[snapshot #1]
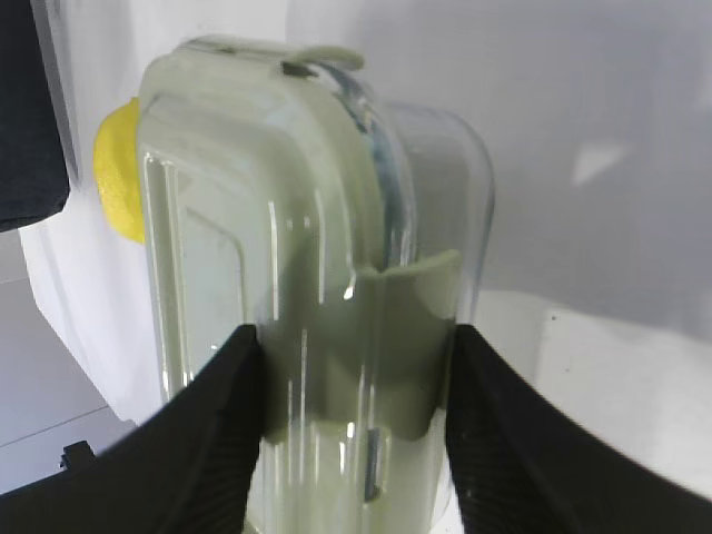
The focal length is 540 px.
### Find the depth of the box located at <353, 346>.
about 96 millimetres

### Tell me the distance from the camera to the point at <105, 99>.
about 368 millimetres

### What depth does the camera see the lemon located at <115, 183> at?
about 248 millimetres

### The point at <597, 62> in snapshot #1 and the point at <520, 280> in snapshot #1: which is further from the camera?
the point at <520, 280> in snapshot #1

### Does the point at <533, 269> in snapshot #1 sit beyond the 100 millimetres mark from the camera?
yes

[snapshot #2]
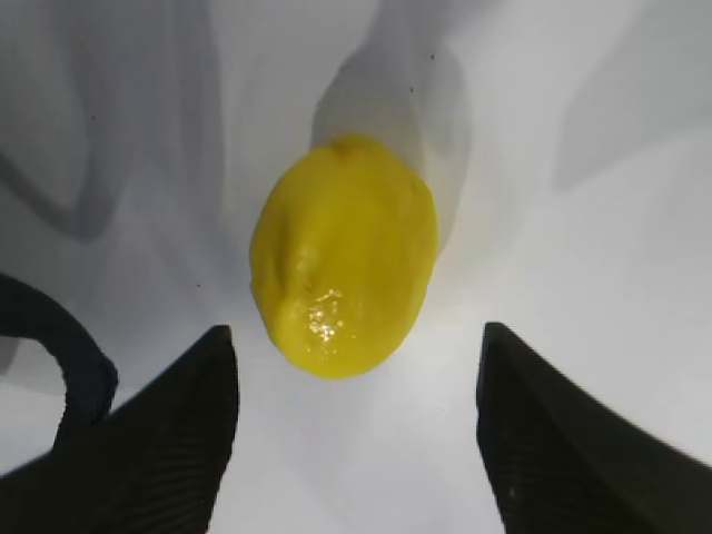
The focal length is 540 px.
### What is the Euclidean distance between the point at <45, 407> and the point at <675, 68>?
about 330 millimetres

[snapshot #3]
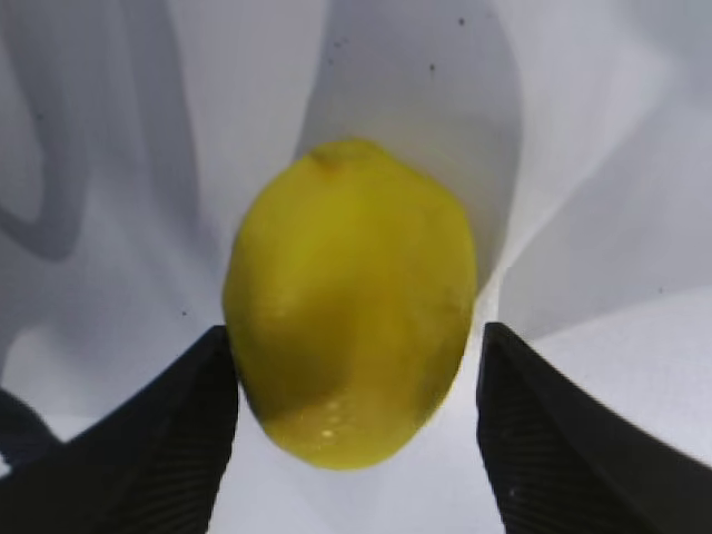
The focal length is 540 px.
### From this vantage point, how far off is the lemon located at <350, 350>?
about 102 millimetres

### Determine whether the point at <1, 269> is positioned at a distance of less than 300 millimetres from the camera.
yes

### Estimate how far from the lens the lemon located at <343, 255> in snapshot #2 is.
about 138 millimetres

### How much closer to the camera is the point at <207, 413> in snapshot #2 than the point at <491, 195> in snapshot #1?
42 millimetres

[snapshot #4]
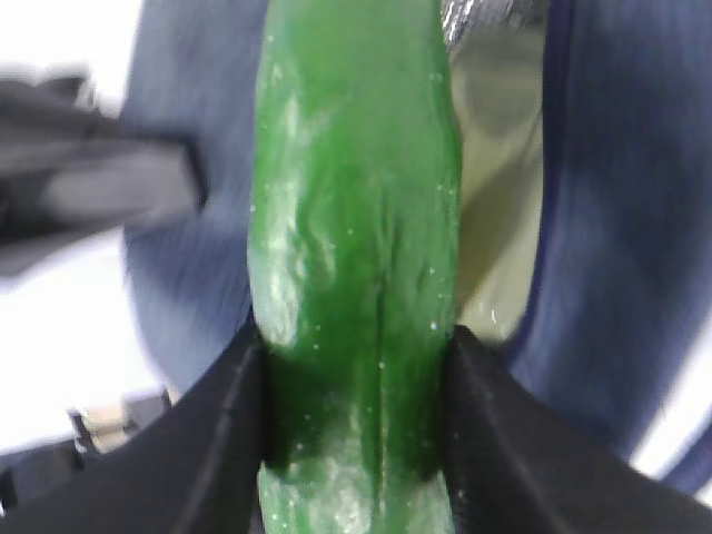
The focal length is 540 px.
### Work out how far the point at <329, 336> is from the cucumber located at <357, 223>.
about 20 millimetres

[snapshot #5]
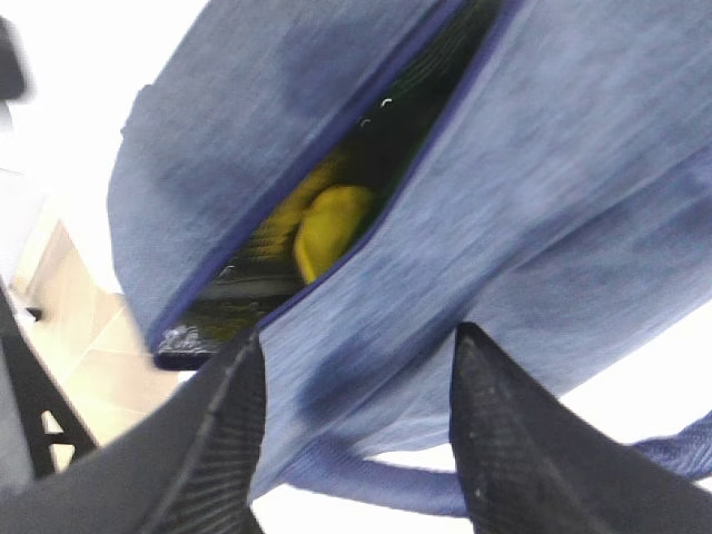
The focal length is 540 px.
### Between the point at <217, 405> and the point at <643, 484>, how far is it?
about 59 millimetres

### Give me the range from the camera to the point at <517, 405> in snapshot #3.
about 93 millimetres

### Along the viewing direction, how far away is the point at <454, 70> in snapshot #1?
about 142 millimetres

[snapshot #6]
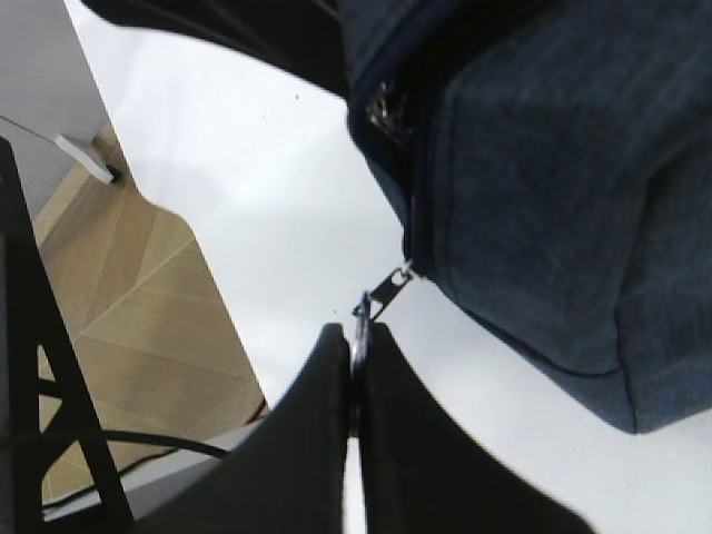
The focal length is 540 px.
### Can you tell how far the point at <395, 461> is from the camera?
about 70 millimetres

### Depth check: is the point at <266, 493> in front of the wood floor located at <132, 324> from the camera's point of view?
yes

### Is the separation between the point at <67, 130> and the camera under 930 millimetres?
no

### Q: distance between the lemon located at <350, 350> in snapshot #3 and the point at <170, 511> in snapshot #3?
about 39 millimetres

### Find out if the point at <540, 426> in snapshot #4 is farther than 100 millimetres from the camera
no

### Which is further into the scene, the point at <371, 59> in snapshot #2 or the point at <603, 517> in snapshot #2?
the point at <371, 59> in snapshot #2

